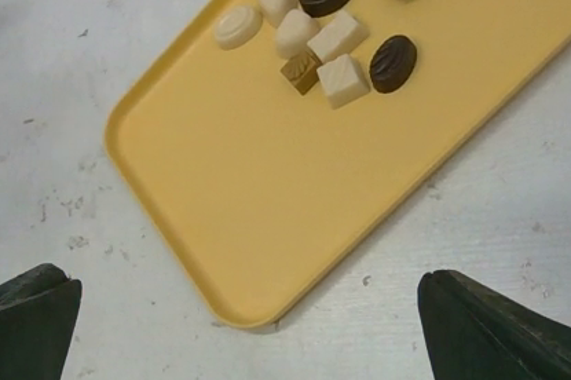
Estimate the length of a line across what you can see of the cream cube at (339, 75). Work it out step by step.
Physical size ≈ 2.8 cm
Endpoints: (333, 60), (351, 101)
Size in the image = √((351 - 333)² + (101 - 60)²) = 45 px
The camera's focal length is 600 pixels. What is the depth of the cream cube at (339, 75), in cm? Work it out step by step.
Distance from the camera = focal length · physical size / size in the image = 600 · 2.8 / 45 = 37.3 cm
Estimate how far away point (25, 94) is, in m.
0.548
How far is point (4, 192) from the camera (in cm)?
52.5
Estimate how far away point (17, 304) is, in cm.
11.4
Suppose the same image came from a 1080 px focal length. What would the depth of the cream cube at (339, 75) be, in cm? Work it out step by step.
Distance from the camera = focal length · physical size / size in the image = 1080 · 2.8 / 45 = 67.2 cm
